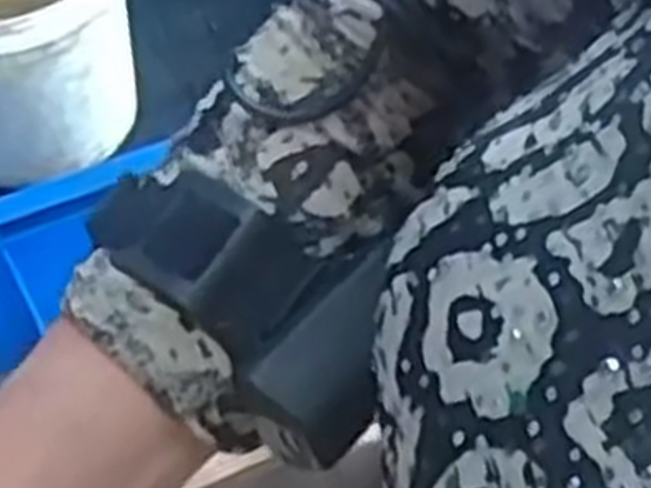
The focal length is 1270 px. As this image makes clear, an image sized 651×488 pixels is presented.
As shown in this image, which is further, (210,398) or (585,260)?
(210,398)

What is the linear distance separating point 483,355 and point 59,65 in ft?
1.908

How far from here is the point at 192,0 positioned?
96.3 centimetres

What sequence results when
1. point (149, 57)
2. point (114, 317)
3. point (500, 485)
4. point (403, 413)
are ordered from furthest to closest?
point (149, 57) > point (114, 317) > point (403, 413) > point (500, 485)

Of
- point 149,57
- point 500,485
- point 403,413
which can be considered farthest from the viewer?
point 149,57

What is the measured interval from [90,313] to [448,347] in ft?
0.422

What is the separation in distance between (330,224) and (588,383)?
5.95 inches

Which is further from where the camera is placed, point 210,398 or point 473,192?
point 210,398

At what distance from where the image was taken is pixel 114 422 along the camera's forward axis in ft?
1.112

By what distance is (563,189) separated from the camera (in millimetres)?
246

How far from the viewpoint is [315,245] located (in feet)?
1.207

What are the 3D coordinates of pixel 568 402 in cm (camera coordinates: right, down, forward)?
(4.4, 2.9, 22.8)

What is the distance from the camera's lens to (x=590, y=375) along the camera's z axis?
22.7 centimetres

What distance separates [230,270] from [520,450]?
14.1cm

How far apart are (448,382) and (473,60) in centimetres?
14.3

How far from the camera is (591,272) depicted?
0.233 metres

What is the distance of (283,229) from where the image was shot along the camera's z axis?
36.1 cm

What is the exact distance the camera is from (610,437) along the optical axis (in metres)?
0.220

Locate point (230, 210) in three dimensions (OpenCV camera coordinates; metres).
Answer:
(-0.026, -0.009, 0.357)

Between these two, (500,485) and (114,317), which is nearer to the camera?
(500,485)

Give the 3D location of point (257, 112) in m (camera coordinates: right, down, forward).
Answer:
(-0.019, -0.037, 0.364)

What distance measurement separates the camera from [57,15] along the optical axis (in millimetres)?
755

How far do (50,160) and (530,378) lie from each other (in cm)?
64.5
